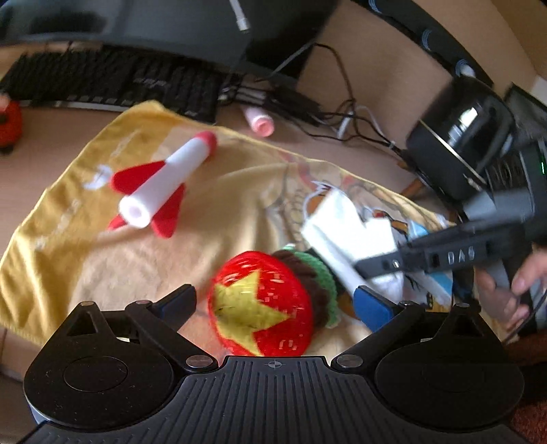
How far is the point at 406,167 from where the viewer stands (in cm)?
57.7

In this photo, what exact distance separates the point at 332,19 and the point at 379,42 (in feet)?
0.37

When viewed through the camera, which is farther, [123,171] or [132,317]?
[123,171]

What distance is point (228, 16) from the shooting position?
10.48 inches

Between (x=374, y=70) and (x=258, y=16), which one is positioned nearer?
(x=258, y=16)

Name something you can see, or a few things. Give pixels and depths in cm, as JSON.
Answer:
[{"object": "yellow towel", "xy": [103, 246], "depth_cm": 16.8}]

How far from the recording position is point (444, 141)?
1.231ft

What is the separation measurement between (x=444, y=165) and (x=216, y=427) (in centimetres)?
49.5

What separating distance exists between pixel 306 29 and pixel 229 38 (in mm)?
111

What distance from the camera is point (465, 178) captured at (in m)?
0.37

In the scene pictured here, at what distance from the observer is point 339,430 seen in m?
0.04

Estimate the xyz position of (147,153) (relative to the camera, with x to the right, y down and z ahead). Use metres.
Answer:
(-0.145, -0.081, 0.258)

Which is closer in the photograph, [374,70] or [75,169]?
[75,169]

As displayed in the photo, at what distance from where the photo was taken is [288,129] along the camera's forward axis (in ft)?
1.43

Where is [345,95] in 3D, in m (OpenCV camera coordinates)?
(0.159, -0.288, 0.506)

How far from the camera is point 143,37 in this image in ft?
0.87

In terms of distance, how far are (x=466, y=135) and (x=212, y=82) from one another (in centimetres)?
45.6

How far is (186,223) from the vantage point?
0.714 feet
